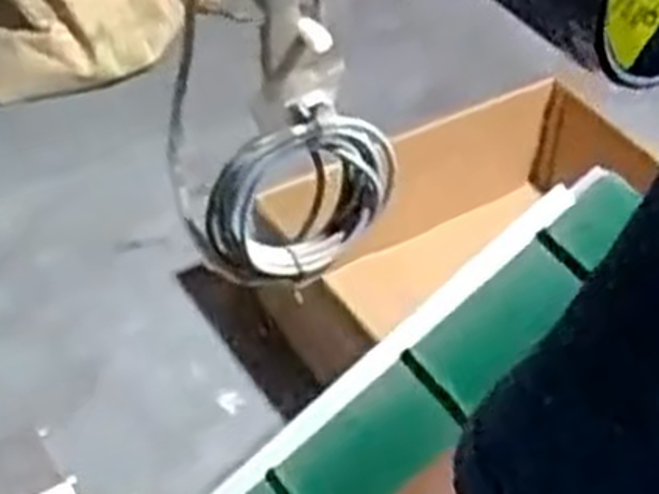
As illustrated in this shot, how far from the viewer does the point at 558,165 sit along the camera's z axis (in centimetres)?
179.1

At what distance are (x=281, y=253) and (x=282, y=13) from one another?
116 mm

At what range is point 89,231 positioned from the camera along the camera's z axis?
187.2cm

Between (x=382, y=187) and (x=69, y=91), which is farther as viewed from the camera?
(x=69, y=91)

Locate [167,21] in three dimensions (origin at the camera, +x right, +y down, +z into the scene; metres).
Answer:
(-0.291, -0.402, 2.085)

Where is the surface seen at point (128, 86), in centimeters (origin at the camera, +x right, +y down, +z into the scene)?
(-36.4, -28.8, 209.6)

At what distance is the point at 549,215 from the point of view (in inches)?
45.56

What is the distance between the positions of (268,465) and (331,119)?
2.438 ft

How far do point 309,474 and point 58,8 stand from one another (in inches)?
46.41

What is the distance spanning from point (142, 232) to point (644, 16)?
170.7cm

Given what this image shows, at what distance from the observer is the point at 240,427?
5.281 ft

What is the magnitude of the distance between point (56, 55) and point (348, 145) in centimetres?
166.4

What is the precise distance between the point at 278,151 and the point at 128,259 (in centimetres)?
139.6

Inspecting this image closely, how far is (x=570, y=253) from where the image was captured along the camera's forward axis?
3.892ft

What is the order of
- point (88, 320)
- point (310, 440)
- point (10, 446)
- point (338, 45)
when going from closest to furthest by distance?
point (338, 45) → point (10, 446) → point (310, 440) → point (88, 320)

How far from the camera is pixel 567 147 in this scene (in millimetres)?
1774

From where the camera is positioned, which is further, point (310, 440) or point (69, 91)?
point (69, 91)

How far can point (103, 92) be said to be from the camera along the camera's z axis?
2.075m

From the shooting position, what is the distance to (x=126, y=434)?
1551mm

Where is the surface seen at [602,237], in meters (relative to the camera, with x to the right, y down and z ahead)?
(0.282, -0.009, 1.197)

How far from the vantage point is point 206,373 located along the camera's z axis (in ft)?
5.355

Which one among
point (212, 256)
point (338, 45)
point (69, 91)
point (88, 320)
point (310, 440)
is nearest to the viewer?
point (338, 45)
